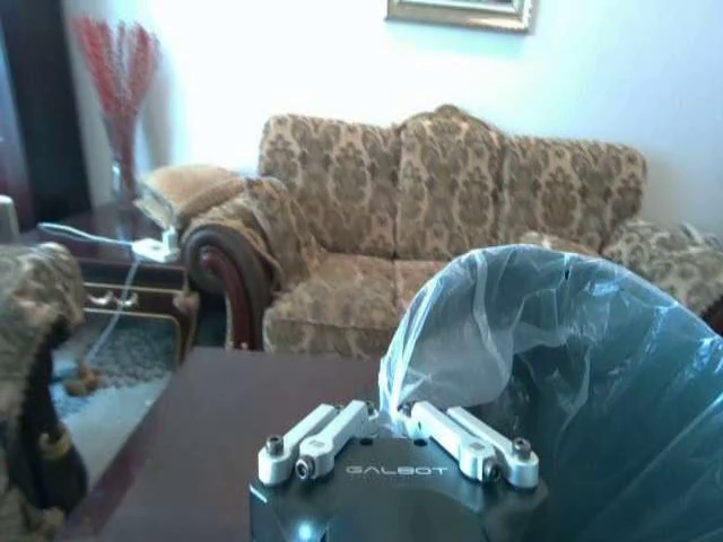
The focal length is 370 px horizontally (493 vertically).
Range to the spot at pixel (23, 88)? Measure in feet.
Answer:
Close to 6 ft.
Of the spot at pixel (197, 38) and the spot at pixel (181, 185), which sits deeper in the scene?
Answer:
My answer is the spot at pixel (197, 38).
Checking: how far is the spot at pixel (552, 210) from the spot at pixel (64, 104)? Measure in feet.
Answer:
About 9 ft apart.
Range to the spot at pixel (64, 104)? Measure in feet.
Answer:
Looks like 7 ft.
Tell me how far into the scene the spot at pixel (552, 210) sits, measured from the camera. Measure in feet.
Answer:
It's 6 ft away.
What's the camera's distance to the spot at pixel (408, 262)? Measure in feet.
Answer:
About 6 ft from the camera.
